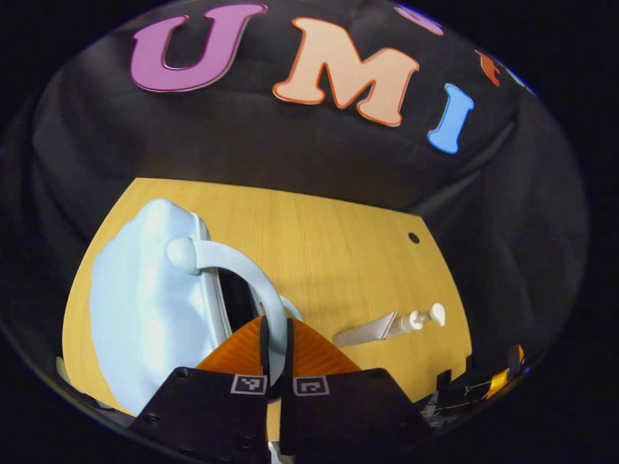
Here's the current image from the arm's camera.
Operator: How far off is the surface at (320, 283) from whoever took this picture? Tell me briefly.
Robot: Depth: 45.4 cm.
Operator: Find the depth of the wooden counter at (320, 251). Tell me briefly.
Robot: The camera is 52.1 cm from the wooden counter at (320, 251).
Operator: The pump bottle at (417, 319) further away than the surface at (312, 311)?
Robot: Nope
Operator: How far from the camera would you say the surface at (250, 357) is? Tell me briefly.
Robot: Somewhere near 8.1 cm.
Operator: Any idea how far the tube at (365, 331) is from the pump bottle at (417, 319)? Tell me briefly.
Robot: That's roughly 9.3 cm.
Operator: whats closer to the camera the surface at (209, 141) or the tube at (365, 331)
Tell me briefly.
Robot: The tube at (365, 331).
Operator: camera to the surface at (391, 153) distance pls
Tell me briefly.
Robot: It's 54.2 cm away.
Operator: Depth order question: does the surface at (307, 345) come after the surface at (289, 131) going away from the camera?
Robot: Nope
